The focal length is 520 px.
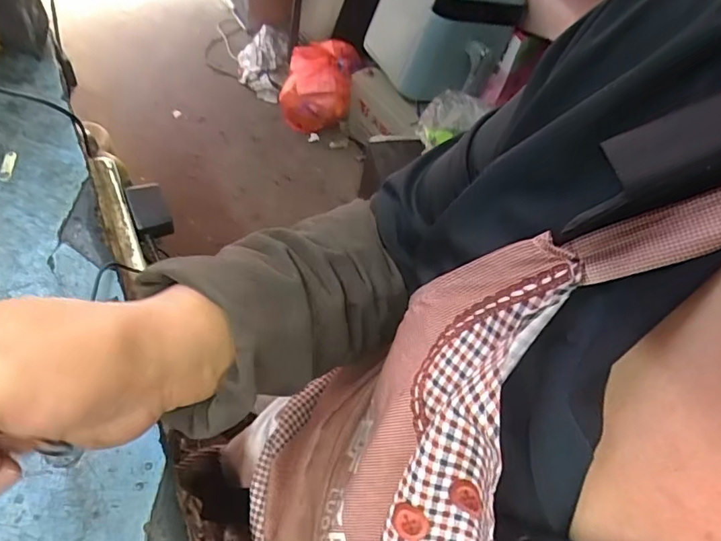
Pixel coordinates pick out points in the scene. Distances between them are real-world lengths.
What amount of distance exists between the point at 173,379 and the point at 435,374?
129 millimetres

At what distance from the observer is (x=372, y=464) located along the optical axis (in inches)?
11.21

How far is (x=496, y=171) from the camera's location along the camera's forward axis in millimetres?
249

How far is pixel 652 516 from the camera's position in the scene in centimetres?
19.2

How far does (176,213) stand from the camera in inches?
55.52

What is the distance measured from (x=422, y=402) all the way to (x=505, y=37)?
149.5cm

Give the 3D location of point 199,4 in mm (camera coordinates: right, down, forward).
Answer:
(-685, -1130, 2171)

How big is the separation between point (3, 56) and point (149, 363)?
1.480 feet

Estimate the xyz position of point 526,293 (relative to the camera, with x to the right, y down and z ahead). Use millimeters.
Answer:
(71, 10, 233)

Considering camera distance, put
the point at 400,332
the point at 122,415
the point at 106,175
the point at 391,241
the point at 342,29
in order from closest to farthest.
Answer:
the point at 122,415, the point at 400,332, the point at 391,241, the point at 106,175, the point at 342,29

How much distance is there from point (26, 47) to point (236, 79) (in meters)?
1.52

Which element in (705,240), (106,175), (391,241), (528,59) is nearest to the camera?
(705,240)

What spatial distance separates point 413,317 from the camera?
0.31m

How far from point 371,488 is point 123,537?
5.91 inches

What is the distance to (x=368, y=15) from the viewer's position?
1.75 metres

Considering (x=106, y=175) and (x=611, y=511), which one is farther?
(x=106, y=175)

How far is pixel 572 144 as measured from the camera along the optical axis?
0.759 feet

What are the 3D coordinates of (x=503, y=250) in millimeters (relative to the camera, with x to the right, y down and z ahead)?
(64, -9, 242)

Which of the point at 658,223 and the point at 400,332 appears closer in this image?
the point at 658,223

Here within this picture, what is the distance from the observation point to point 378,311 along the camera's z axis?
36.2 centimetres

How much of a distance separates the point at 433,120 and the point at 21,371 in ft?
4.42

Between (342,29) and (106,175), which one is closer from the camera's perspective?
(106,175)

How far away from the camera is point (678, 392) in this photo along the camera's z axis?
0.633 feet
